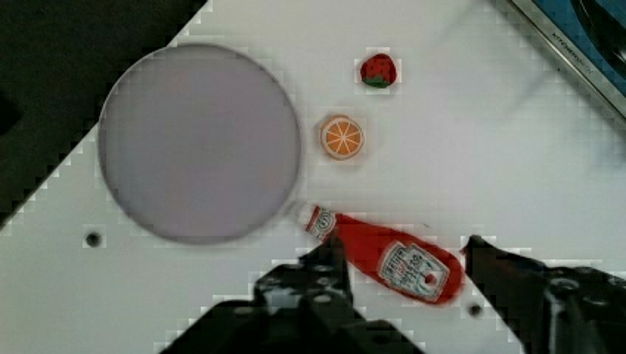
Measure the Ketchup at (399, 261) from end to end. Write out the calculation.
True span ≈ 20.8 cm
Edge pixels: (298, 218), (460, 287)
Apparent span = sqrt((460 - 298)^2 + (287 - 218)^2) = 176 px
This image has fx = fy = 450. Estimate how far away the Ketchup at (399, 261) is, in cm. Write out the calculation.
Distance from the camera = focal length * true span / apparent span = 450 * 20.8 / 176 = 53.2 cm
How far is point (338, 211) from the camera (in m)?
0.57
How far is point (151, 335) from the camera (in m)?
0.56
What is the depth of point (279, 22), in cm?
57.1
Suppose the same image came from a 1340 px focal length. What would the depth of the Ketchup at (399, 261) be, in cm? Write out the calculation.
Distance from the camera = focal length * true span / apparent span = 1340 * 20.8 / 176 = 158.4 cm
